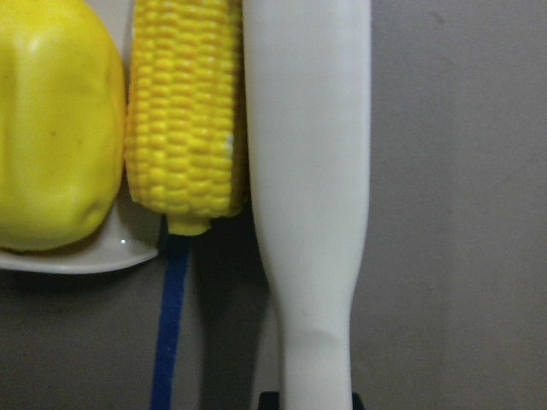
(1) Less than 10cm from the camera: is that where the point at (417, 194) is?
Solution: No.
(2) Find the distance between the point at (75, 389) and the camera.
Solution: 18.7cm.
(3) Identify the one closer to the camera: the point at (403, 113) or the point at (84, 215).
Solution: The point at (84, 215).
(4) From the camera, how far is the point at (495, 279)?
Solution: 20.3cm.
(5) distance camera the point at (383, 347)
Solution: 20.0cm.
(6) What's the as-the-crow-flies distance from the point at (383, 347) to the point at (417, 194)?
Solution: 7.9cm.
